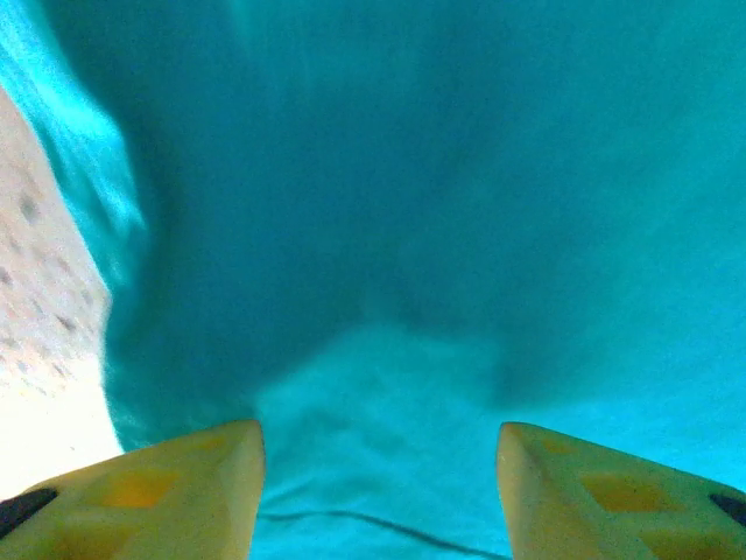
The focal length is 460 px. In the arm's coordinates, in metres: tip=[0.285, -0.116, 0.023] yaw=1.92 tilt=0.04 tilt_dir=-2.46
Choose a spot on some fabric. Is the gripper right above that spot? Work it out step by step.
Fabric: pixel (387, 230)
Going straight down, the gripper lands at: (380, 408)
Error right in the picture ≈ 0.001 m
Error up in the picture ≈ 0.044 m
Picture right, in the arm's axes = (cos(yaw), sin(yaw)) = (cos(1.92), sin(1.92)) = (-0.342, 0.940)
Picture up, in the arm's axes = (-sin(yaw), cos(yaw)) = (-0.940, -0.342)
Move = error right × picture right + error up × picture up = 0.001 × (-0.342, 0.940) + 0.044 × (-0.940, -0.342) = (-0.042, -0.014) m
Target = tip + move = (0.285, -0.116) + (-0.042, -0.014) = (0.243, -0.130) m
Length of the move = √((-0.042)² + (-0.014)²) = 0.044 m
Lined up (within 0.02 m)? 0.044 ≥ 0.02, so no
